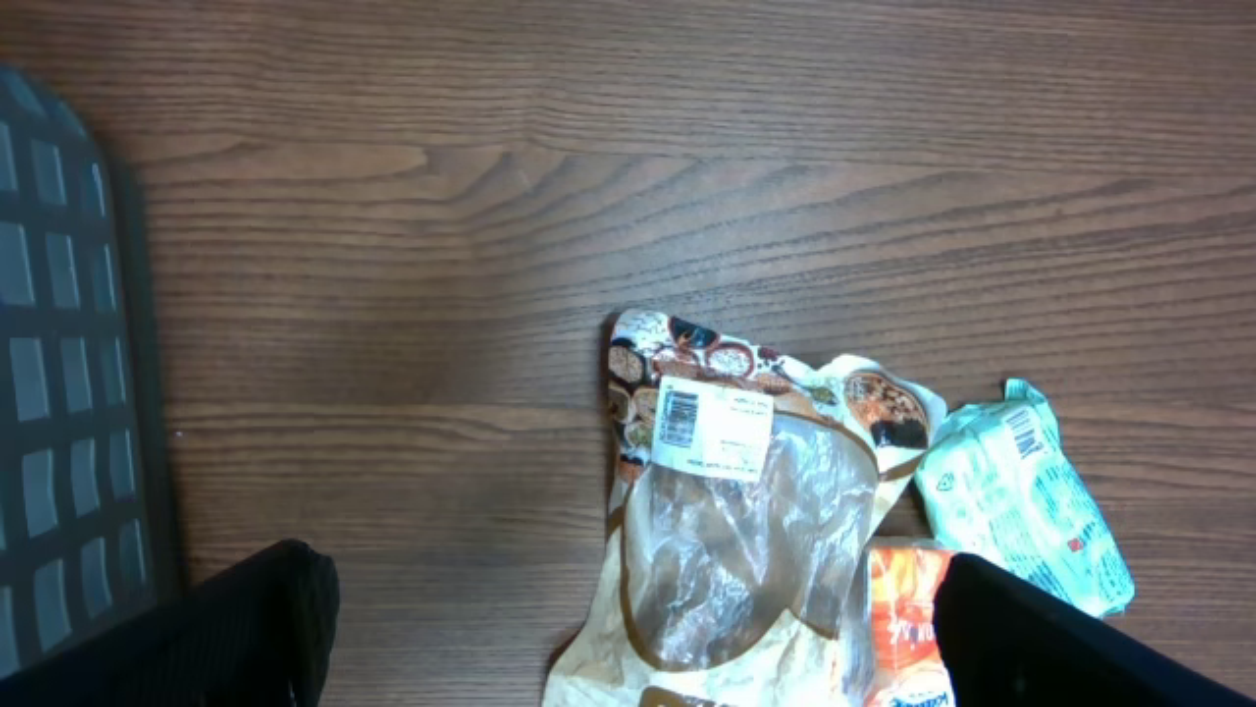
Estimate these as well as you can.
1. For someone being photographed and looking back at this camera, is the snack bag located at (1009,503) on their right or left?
left
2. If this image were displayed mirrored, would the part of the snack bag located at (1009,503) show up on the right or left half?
left
